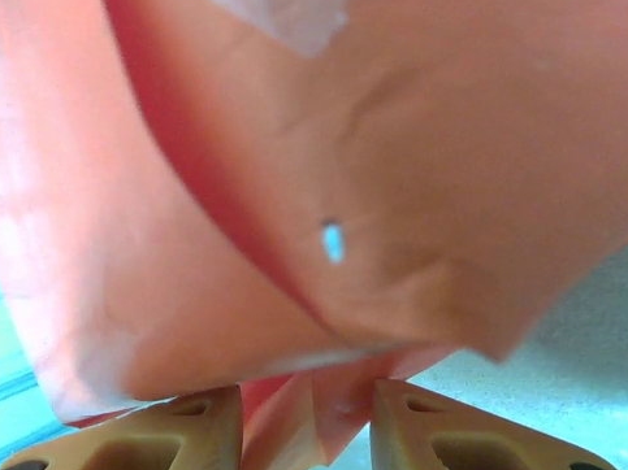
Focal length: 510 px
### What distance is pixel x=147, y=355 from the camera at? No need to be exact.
3 in

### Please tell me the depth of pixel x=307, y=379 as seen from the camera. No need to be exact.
3 in

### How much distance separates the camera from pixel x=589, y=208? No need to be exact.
3 in

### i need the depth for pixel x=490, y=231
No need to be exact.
3 in

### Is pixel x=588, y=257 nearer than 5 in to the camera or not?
yes

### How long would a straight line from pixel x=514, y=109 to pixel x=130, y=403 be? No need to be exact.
3 in

